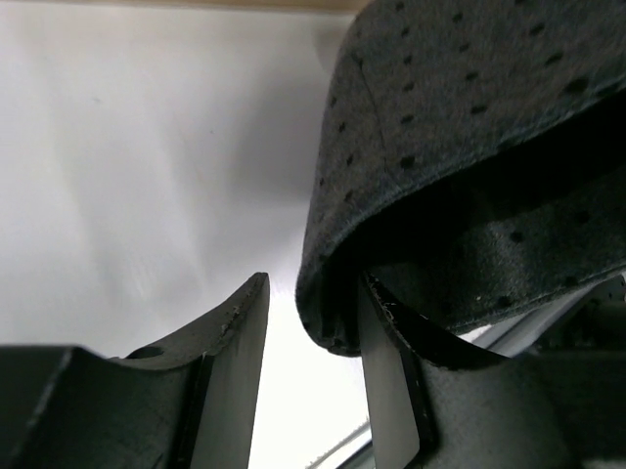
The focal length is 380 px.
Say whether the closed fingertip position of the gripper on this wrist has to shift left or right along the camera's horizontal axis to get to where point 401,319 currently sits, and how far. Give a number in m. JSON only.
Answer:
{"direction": "right", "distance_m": 0.024}

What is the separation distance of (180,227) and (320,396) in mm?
142

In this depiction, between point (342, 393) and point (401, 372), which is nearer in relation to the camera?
point (401, 372)

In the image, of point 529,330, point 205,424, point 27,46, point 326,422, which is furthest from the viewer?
point 529,330

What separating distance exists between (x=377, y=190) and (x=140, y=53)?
20.6 cm

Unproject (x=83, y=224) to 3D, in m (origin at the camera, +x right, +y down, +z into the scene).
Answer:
(-0.122, -0.006, 0.203)

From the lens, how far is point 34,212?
0.19 meters

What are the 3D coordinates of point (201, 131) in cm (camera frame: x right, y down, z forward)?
(-7.2, -6.8, 24.6)

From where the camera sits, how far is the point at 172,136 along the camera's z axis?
0.775 ft

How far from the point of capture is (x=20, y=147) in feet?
0.64

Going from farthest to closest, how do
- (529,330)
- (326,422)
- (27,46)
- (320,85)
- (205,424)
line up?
(529,330), (320,85), (326,422), (27,46), (205,424)

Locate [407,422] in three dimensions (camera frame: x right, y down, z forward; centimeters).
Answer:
(1.7, 3.4, 6.8)

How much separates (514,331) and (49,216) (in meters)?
0.40

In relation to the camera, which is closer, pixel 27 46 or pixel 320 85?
pixel 27 46

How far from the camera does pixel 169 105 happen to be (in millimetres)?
239

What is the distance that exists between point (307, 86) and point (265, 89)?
37mm

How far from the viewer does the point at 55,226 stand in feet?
0.65

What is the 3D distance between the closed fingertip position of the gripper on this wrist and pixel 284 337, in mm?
110

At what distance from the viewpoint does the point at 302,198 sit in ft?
0.90

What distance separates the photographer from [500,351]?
1.176ft

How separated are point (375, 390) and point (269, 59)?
0.832 feet

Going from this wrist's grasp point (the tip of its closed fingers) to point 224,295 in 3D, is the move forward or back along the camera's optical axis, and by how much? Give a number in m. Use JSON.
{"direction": "forward", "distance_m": 0.084}

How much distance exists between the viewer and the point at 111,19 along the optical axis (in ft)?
0.76

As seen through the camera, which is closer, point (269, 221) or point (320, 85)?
point (269, 221)

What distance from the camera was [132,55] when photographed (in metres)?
0.23

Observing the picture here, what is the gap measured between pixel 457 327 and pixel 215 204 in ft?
0.52

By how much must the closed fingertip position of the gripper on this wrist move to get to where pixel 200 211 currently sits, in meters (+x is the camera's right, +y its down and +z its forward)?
(-0.067, -0.033, 0.086)
